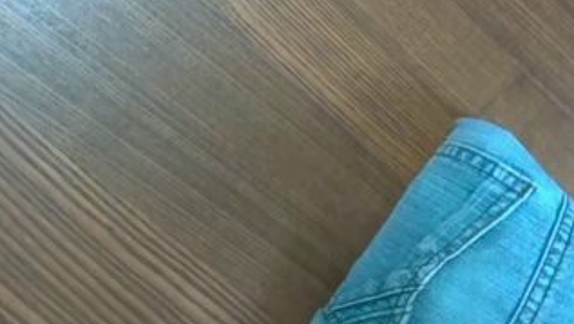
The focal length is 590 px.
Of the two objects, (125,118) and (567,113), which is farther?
(567,113)

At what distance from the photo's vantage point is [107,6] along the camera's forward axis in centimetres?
33.3

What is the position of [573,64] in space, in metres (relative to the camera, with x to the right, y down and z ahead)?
(0.184, -0.062, 0.386)

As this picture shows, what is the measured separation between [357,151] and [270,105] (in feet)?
0.199

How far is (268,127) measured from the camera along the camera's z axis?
1.163 feet

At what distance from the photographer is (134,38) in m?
0.337

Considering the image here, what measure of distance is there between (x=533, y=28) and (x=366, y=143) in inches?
5.10

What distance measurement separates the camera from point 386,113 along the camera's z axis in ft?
1.203

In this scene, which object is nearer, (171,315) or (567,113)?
(171,315)

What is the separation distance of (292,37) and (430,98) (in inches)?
3.70

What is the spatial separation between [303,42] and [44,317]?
224mm

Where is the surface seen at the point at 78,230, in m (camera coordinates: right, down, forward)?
(-0.122, 0.040, 0.339)

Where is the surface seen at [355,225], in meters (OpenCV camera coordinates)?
(0.043, 0.040, 0.369)

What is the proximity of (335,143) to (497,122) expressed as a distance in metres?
0.106

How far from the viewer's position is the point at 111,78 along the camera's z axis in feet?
1.104

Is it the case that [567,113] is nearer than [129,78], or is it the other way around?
[129,78]

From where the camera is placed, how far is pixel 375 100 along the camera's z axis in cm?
36.5

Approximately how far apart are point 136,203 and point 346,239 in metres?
0.131

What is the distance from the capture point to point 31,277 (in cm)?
33.7

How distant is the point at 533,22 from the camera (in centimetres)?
37.9

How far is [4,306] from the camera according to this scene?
33.5 cm
